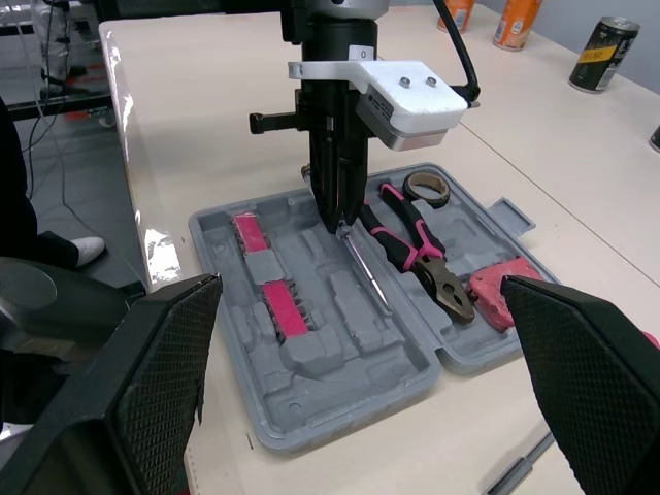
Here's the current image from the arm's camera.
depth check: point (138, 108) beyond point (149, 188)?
Yes
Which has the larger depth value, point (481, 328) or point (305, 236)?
Point (305, 236)
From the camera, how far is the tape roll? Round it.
37 centimeters
